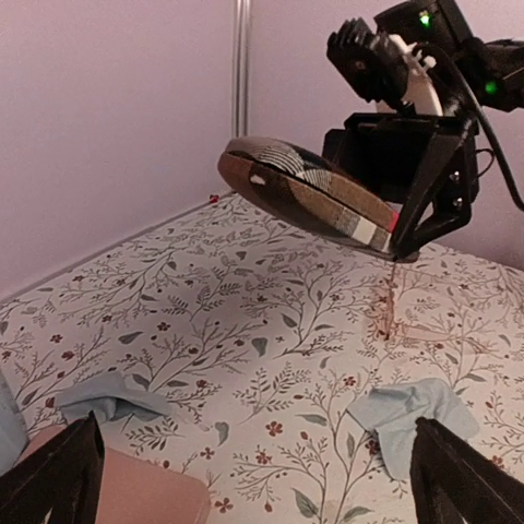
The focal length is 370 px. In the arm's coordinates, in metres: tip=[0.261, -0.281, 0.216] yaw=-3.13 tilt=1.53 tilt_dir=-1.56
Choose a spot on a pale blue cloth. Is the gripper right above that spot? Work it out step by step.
Pale blue cloth: at (390, 412)
Where the gripper would land: below the image
Offset right in the image: about 0.144 m
Offset up in the image: about 0.168 m
Image right, in the arm's axes = (cos(yaw), sin(yaw)) = (cos(-3.13), sin(-3.13)) = (-1.000, -0.012)
Image up, in the arm's axes = (-sin(yaw), cos(yaw)) = (0.012, -1.000)
Move = offset right * image right + offset up * image up = 0.144 * (-1.000, -0.012) + 0.168 * (0.012, -1.000) = (-0.142, -0.170) m
Goal = tip + move = (0.261, -0.281) + (-0.142, -0.170) = (0.119, -0.451) m
Distance to move = sqrt((-0.142)^2 + (-0.170)^2) = 0.222 m
Lined up (within 0.02 m)? 0.222 >= 0.02, so no
